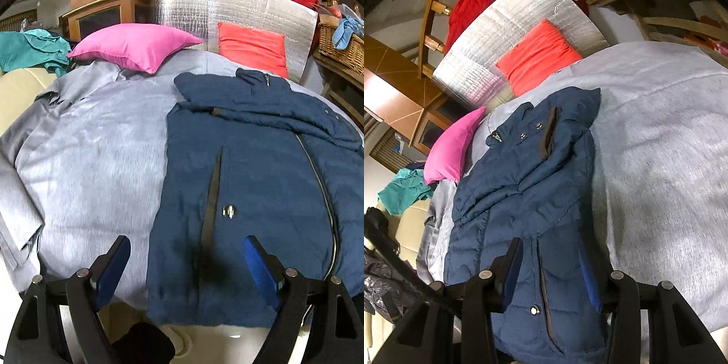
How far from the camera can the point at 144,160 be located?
9.05 inches

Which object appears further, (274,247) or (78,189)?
(78,189)

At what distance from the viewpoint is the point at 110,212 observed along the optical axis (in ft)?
0.62

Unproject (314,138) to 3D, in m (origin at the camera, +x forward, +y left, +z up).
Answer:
(0.254, -0.257, 0.090)

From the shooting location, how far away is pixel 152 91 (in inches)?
15.12

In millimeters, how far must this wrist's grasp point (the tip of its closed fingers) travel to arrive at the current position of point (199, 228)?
35

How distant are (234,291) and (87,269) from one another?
0.13 meters

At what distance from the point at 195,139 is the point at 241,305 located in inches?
8.19

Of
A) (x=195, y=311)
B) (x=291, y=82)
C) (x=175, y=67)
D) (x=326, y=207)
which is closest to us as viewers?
(x=195, y=311)

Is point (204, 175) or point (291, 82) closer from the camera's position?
point (204, 175)

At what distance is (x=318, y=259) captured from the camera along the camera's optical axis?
0.13 m

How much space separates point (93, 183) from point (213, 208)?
162 millimetres

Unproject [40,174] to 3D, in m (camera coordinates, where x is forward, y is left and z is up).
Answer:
(0.226, 0.249, 0.018)

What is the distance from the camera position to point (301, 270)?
0.12 m

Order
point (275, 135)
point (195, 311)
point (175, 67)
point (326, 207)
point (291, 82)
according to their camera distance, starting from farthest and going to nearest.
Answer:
point (291, 82) > point (175, 67) > point (275, 135) > point (326, 207) > point (195, 311)

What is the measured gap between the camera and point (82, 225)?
182mm

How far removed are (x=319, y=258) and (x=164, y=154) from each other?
237 mm

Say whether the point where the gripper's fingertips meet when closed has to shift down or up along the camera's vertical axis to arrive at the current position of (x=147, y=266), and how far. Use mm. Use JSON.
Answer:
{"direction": "down", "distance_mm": 47}

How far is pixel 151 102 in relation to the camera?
0.34 m

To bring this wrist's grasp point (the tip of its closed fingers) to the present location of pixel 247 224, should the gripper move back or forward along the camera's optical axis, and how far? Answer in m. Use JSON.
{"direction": "forward", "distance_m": 0.029}

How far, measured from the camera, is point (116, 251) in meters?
0.09

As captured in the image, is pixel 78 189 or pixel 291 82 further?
pixel 291 82

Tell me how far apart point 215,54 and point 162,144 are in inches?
25.02

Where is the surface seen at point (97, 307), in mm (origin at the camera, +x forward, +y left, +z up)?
(54, 38, -54)

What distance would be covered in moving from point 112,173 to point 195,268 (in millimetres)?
160

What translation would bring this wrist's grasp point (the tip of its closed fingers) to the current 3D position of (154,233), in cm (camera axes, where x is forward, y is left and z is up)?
(3.7, 3.1, -0.9)

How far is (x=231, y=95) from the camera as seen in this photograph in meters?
0.28
